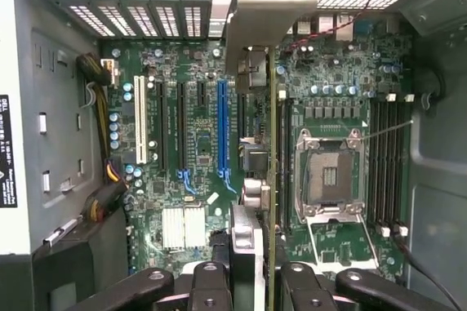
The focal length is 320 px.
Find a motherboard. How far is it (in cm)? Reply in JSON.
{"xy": [191, 136], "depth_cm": 33.1}
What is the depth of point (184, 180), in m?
0.325
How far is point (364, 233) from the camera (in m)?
0.354
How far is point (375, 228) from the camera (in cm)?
34.7
